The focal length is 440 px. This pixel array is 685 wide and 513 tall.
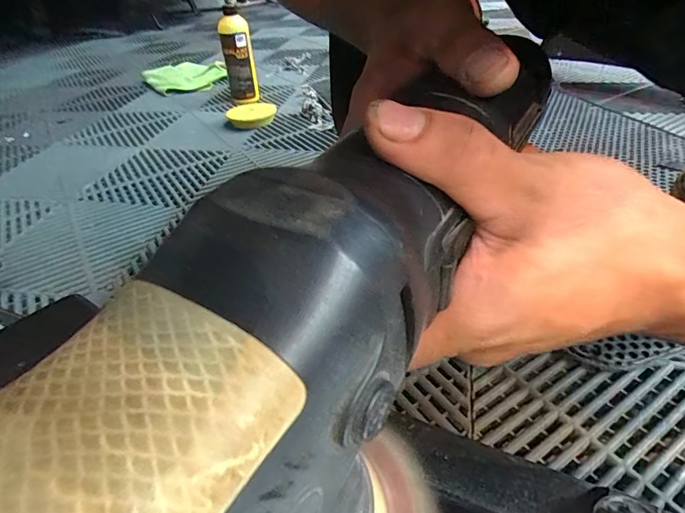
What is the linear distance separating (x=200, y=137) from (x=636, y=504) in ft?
2.67

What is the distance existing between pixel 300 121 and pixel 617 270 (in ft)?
2.58

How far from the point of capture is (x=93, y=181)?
2.302 feet

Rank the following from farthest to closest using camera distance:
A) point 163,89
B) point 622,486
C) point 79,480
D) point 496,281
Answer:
point 163,89 → point 622,486 → point 496,281 → point 79,480

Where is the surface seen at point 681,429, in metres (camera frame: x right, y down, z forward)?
(0.250, 0.128, 0.322)

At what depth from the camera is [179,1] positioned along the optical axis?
194.1cm

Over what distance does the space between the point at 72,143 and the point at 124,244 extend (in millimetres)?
431

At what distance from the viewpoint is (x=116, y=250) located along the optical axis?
554 millimetres

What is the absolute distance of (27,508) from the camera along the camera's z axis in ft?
0.22

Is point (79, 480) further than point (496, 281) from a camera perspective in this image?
No

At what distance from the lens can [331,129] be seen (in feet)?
2.70

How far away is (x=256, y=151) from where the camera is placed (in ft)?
2.52

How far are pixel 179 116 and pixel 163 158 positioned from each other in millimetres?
198

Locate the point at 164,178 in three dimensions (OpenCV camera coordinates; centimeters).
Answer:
(-28.8, -12.7, 70.7)

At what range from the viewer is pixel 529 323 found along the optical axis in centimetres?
14.3

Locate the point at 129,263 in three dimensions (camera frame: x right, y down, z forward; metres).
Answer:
(-0.259, 0.008, 0.530)

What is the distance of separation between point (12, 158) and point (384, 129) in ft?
3.04

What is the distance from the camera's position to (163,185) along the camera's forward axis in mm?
692

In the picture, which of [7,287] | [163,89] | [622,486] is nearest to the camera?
[622,486]

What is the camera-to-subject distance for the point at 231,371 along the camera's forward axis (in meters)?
0.09

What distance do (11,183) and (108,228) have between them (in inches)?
10.70

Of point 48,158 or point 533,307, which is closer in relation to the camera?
point 533,307

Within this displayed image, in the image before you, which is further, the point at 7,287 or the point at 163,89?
the point at 163,89
